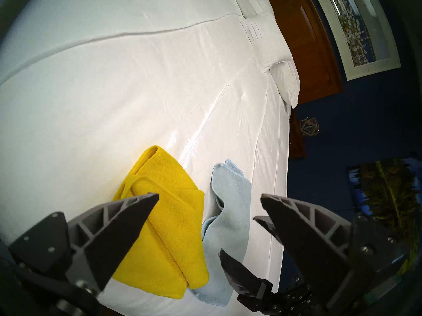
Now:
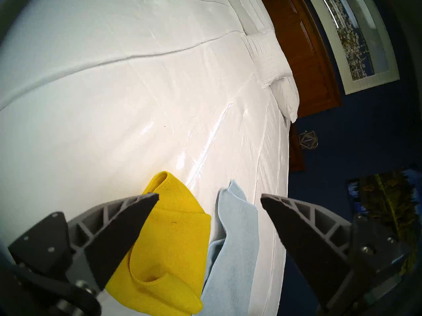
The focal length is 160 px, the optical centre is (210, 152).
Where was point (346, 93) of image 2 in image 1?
[348, 79]
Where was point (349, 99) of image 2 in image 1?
[350, 86]
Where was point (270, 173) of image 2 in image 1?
[269, 158]
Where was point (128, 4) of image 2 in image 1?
out of view
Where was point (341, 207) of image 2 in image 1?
[342, 193]
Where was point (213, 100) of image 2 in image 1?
[209, 81]
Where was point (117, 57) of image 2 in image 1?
[107, 34]
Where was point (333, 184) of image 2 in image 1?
[333, 170]
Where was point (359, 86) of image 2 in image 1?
[361, 72]
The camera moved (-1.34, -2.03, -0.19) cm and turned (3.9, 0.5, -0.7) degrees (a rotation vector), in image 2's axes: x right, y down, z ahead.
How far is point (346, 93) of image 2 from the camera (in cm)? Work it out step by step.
In image 1: (348, 79)
Lens distortion: too large to triangulate
Depth ≈ 153.6 cm
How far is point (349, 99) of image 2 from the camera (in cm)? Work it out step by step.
In image 1: (350, 86)
Lens distortion: too large to triangulate
Depth ≈ 154.8 cm
